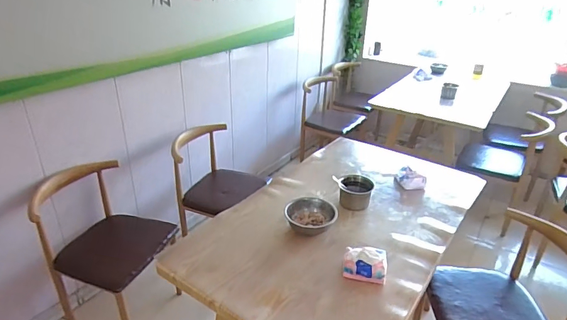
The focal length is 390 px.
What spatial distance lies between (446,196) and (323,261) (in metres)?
0.679

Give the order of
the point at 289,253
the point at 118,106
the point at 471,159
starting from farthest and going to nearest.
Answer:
the point at 471,159 → the point at 118,106 → the point at 289,253

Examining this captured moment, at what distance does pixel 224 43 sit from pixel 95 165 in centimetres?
115.5

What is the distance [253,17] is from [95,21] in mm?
1136

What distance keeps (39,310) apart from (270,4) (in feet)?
7.512

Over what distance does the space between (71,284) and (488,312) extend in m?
1.795

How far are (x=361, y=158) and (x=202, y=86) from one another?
110.9 centimetres

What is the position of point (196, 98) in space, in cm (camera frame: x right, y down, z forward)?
(-52.7, -37.1, 235.3)

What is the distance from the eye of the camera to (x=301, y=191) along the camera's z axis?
158.3 cm

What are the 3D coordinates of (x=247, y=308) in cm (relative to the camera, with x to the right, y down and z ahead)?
(-9.4, 39.2, 102.7)

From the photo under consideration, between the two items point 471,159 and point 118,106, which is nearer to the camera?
point 118,106

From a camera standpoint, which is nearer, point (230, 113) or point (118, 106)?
point (118, 106)

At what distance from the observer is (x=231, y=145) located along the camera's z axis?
9.048ft

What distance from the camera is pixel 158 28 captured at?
2031 mm

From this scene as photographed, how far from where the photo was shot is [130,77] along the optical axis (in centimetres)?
199.9

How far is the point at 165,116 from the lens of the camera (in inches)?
85.44

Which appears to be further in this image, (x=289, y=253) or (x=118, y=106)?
(x=118, y=106)

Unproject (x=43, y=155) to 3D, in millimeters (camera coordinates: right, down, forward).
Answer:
(-1039, -20, 1685)

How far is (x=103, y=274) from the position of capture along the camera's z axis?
163.6 cm

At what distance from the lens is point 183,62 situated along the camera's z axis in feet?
7.303

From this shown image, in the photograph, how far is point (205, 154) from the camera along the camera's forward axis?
7.509 feet

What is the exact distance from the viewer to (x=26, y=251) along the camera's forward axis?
1.730 m

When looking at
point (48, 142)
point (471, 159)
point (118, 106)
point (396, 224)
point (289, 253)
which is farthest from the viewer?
point (471, 159)
